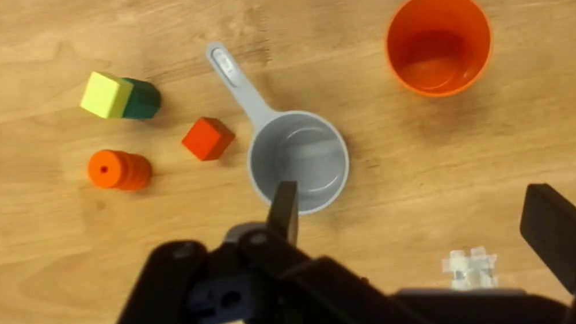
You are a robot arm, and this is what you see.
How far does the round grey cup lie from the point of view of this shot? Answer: About 405 millimeters.
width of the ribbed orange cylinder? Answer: About 37 millimeters, judging by the image.
